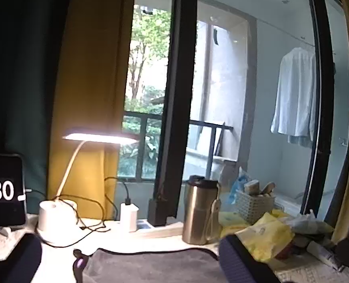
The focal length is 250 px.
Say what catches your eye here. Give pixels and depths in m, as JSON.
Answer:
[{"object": "dark grey towel", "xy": [150, 282], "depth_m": 0.369}]

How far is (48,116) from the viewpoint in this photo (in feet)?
1.732

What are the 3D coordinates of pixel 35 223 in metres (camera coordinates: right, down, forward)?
(-0.336, 0.198, 0.505)

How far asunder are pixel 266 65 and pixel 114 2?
2294 millimetres

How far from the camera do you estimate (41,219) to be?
0.472 metres

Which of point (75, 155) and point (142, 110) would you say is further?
point (142, 110)

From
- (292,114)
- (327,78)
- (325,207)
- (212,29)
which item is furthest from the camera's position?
(212,29)

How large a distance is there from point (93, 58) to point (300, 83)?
184.1cm

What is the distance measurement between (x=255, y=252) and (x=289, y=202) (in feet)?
6.301

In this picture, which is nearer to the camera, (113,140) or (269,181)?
(113,140)

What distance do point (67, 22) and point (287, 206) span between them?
2255 millimetres

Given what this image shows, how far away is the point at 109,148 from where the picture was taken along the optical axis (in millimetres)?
573

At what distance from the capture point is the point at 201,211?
56.3cm

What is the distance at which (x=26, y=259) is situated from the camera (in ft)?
0.256

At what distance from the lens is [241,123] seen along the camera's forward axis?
2.491 m

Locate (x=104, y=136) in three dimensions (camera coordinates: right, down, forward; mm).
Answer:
(-121, -9, 413)

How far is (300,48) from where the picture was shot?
72.58 inches

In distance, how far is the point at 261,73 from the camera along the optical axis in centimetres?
248.8
